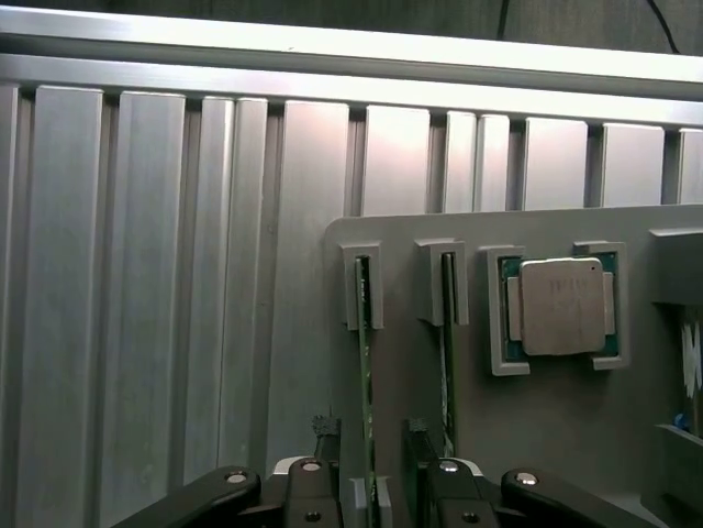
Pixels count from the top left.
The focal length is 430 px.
(1) The square processor chip seen at (560, 309) and the ram seen at (363, 364): distance?
Solution: 9.2 cm
(2) Find the distance between the point at (25, 408) and the camera.
Solution: 20.6 cm
(3) Determine whether the point at (601, 320) or the point at (553, 41) is closer to the camera.
Solution: the point at (601, 320)
(4) If I'm looking through this camera, how far away is the square processor chip seen at (560, 309)?
Solution: 19.3 cm
